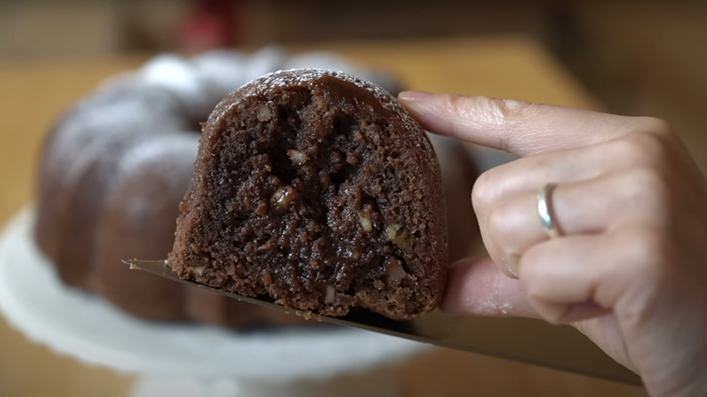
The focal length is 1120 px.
**Question:** Give me the difference in range between the metal cake server at [466, 335] and the silver ring at [547, 211], the first being farther. Tell me briefly.
**Answer:** Around 2.9 in deeper.

**Question:** depth from camera for the slice of chocolate cake at [315, 199]
Tell me briefly.
**Answer:** Estimated at 15.8 in.

**Question:** I'm trying to figure out if point [699, 304] or point [362, 266] is closer to the camera. Which? Tell me briefly.
**Answer:** Looks like point [699, 304].

